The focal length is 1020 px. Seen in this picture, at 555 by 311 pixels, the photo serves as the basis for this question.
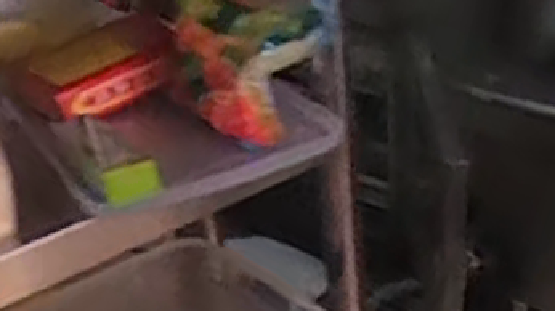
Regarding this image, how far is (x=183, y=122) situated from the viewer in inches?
35.89

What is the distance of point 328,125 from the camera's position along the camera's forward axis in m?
0.839

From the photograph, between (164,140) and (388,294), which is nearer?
(164,140)

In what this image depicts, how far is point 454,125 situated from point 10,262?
0.890 meters

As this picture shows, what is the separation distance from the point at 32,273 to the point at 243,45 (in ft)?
0.808

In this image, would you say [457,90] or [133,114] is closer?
[133,114]

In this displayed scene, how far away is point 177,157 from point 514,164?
745 mm

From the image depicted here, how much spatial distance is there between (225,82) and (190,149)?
104mm

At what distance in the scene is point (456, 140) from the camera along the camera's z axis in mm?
1545

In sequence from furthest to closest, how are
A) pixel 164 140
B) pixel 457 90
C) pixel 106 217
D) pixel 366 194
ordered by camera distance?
pixel 366 194 → pixel 457 90 → pixel 164 140 → pixel 106 217

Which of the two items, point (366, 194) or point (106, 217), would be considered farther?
point (366, 194)

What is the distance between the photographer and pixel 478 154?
60.67 inches

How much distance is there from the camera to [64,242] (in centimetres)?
79.6

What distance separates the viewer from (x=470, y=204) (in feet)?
5.297

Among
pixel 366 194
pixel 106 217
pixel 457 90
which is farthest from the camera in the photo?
pixel 366 194

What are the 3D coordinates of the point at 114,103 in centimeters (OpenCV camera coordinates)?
(-14.4, -4.6, 89.9)

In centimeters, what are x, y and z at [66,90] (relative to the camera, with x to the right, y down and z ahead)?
(-18.4, -5.7, 89.2)

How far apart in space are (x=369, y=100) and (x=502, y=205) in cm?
64.7

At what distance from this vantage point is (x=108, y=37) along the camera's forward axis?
98.2 cm

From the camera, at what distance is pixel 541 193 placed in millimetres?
1535

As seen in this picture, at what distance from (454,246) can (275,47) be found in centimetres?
95.6

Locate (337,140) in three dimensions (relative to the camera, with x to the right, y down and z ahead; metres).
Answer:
(0.049, -0.012, 0.833)

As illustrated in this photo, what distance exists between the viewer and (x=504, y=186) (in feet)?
5.113
